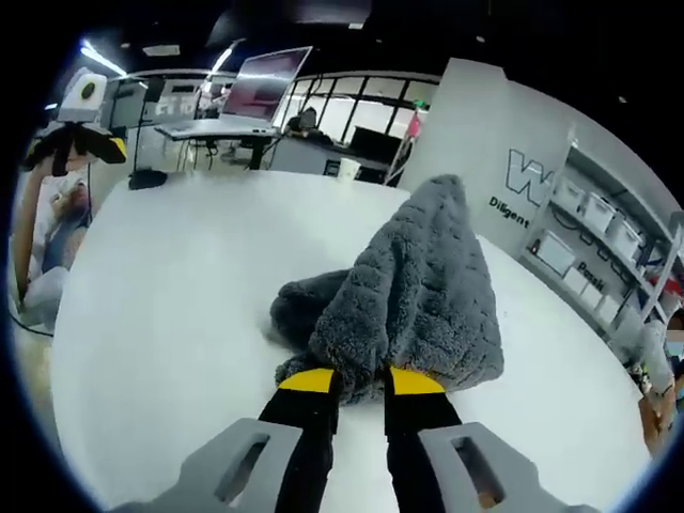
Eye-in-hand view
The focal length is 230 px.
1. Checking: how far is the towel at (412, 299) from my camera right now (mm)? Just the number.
118
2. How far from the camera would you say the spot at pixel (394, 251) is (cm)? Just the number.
13
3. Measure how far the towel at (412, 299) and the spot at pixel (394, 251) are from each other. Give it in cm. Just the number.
3
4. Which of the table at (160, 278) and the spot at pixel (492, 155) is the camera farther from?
spot at pixel (492, 155)
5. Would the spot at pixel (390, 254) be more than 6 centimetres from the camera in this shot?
Yes.
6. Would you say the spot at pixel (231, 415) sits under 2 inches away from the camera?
No.
